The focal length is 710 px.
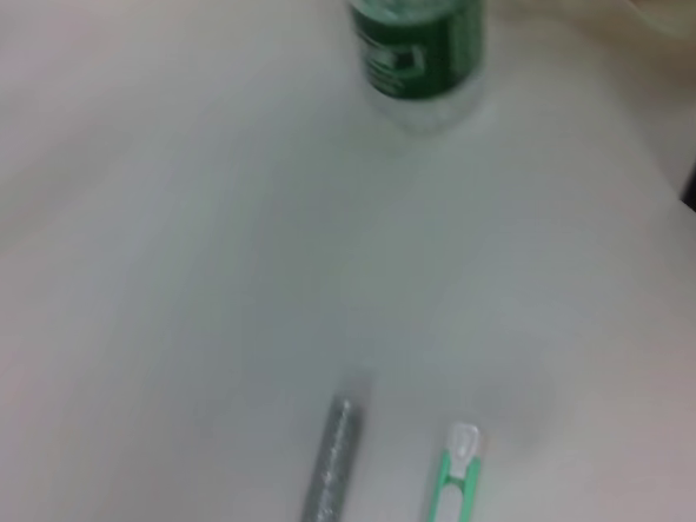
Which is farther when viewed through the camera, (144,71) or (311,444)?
(144,71)

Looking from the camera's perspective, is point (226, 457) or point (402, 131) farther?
point (402, 131)

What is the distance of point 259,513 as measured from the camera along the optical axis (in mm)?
297

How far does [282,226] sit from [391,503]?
0.141 meters

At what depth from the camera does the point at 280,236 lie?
1.153 feet

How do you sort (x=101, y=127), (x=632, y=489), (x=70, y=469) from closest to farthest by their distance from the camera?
1. (x=632, y=489)
2. (x=70, y=469)
3. (x=101, y=127)

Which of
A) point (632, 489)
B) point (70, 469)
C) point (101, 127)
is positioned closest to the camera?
point (632, 489)

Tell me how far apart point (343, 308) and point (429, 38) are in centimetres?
12.4

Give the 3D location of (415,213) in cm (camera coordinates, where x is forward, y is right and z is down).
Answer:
(34.2, 3.2, -2.3)

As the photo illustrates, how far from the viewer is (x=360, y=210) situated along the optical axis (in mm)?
349

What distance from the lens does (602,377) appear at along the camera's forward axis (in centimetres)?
29.3

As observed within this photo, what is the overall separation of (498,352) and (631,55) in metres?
0.168

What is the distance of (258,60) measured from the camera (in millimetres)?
404

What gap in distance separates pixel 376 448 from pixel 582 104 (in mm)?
193

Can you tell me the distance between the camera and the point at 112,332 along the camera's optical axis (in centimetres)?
34.6

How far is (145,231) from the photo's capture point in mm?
368

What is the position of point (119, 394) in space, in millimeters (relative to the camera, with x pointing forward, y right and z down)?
(332, -105, 61)

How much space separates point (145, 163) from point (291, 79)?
9.1cm

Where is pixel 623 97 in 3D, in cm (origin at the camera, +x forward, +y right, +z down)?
(34.7, 13.4, -7.9)

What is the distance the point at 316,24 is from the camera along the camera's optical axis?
40.7 cm

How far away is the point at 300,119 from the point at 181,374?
146mm

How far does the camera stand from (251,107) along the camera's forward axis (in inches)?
15.36
